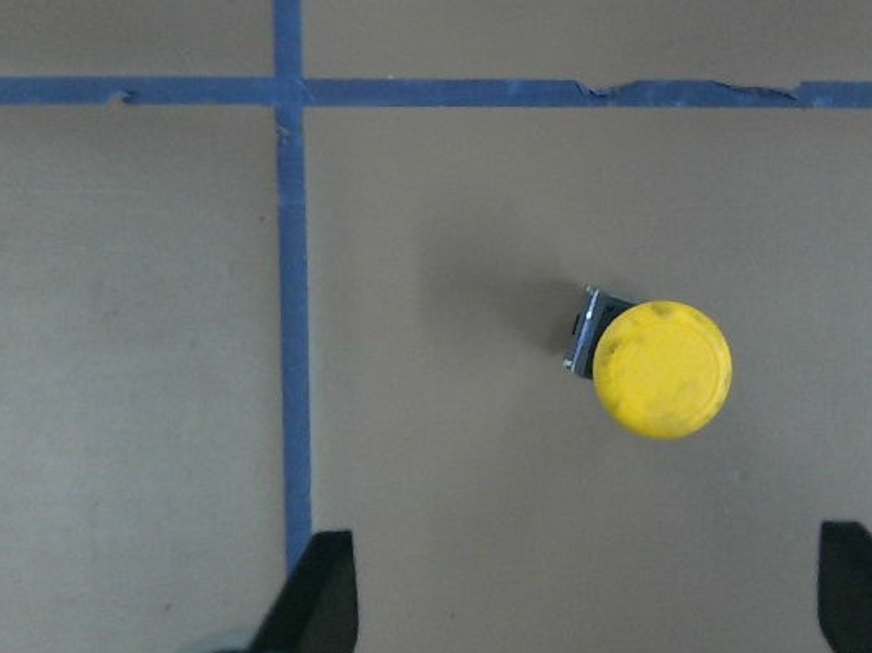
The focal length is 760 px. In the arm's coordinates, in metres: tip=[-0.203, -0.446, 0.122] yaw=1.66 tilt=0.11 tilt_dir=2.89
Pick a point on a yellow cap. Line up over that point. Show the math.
Yellow cap: pixel (662, 368)
Spot straight below the gripper: (546, 427)
Error right in the image: about 0.028 m
Error up in the image: about 0.032 m
Image right, in the arm's axes = (cos(yaw), sin(yaw)) = (cos(1.66), sin(1.66)) = (-0.089, 0.996)
Image up, in the arm's axes = (-sin(yaw), cos(yaw)) = (-0.996, -0.089)
Move = error right * image right + error up * image up = 0.028 * (-0.089, 0.996) + 0.032 * (-0.996, -0.089) = (-0.034, 0.025) m
Goal = tip + move = (-0.203, -0.446) + (-0.034, 0.025) = (-0.237, -0.421) m
Length of the move = sqrt((-0.034)^2 + 0.025^2) = 0.042 m
Lined up before moving (within 0.02 m)? 0.042 >= 0.02, so no
